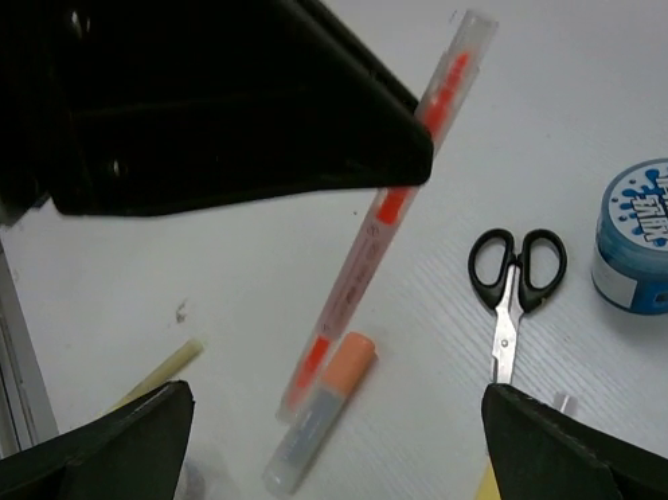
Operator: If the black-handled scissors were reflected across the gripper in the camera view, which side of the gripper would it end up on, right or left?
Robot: left
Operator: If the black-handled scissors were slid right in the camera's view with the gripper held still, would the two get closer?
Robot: no
